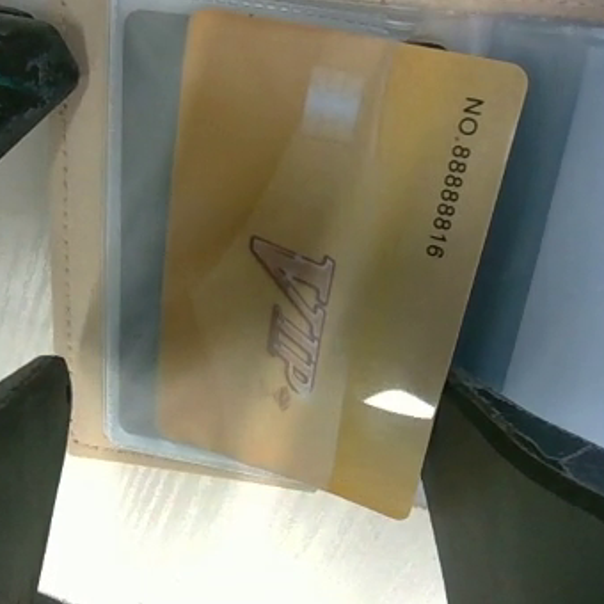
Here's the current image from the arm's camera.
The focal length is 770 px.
Can you estimate how wide the yellow card at (347, 128) actually is?
A. 0.055 m
B. 0.006 m
C. 0.012 m
D. 0.026 m

A. 0.055 m

How big is the yellow card at (347, 128) along its longest side?
A. 0.084 m
B. 0.057 m

A. 0.084 m

Tell me how far into the scene the card holder at (468, 13) sits, measured from the camera.
A. 0.130 m
B. 0.272 m
C. 0.569 m

A. 0.130 m

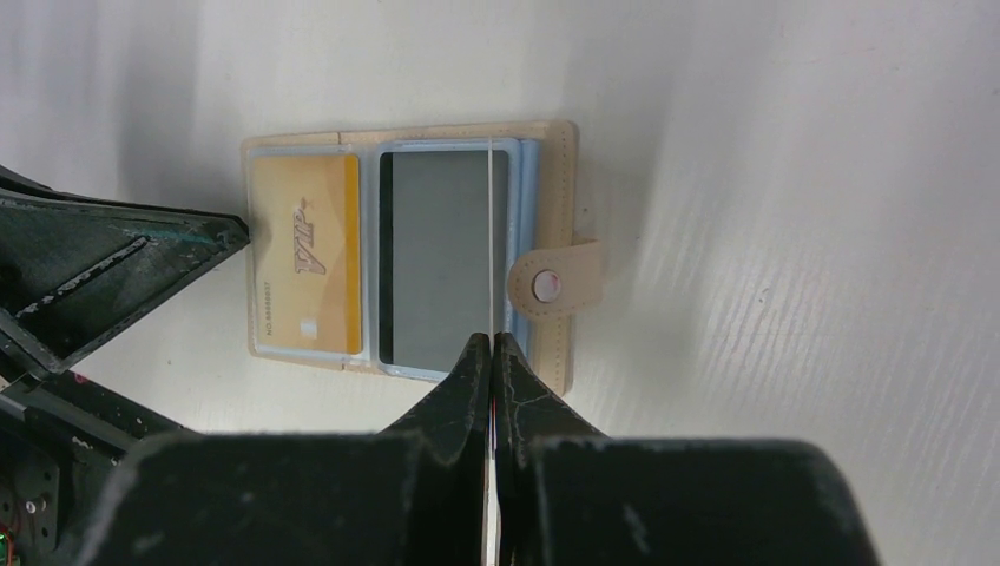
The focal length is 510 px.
Can you estimate how wide the card holder at (359, 182) actually is?
A. 0.102 m
B. 0.028 m
C. 0.054 m
D. 0.195 m

A. 0.102 m

Tell me how far into the scene the yellow card at (303, 185) sits, measured from the camera.
A. 0.140 m
B. 0.223 m

B. 0.223 m

